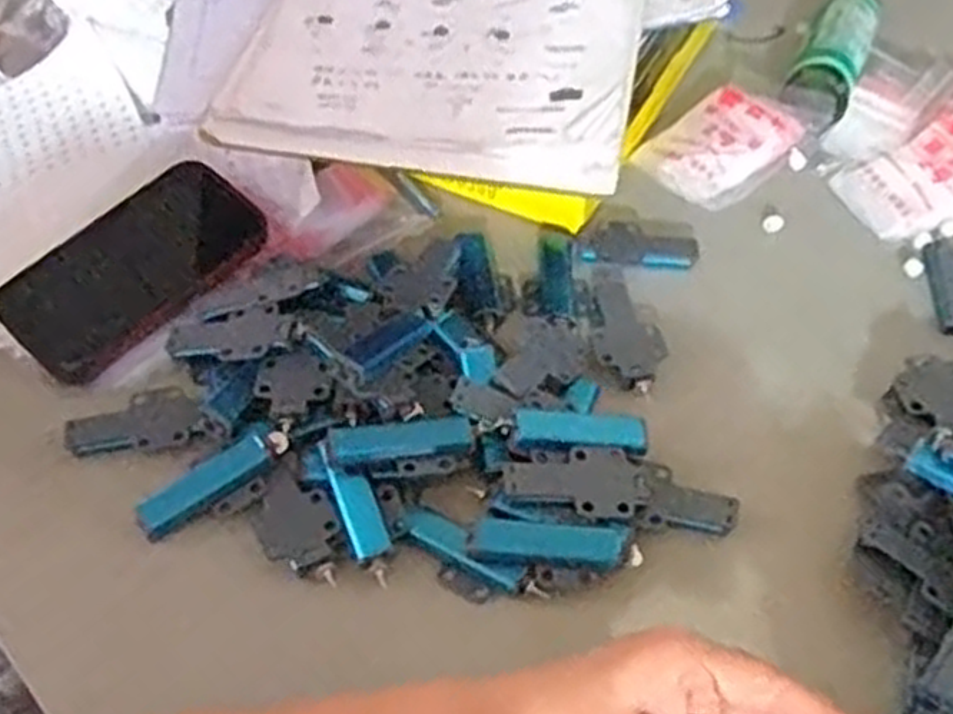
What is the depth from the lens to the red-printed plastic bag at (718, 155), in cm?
72.5
